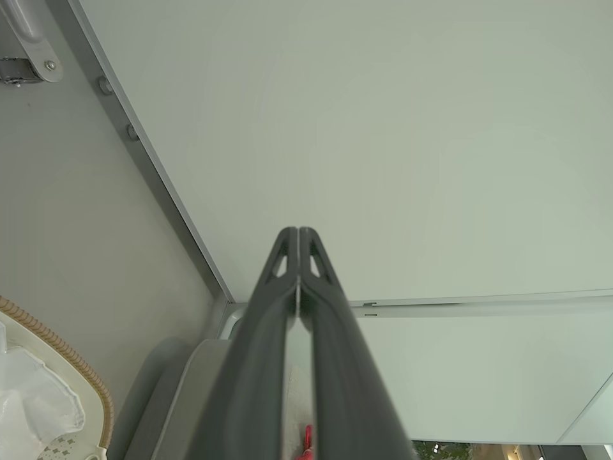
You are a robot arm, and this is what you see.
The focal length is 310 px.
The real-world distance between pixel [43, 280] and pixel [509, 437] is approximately 175.8 cm.
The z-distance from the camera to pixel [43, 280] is 46.5 cm.
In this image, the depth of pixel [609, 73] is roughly 46.5 cm.
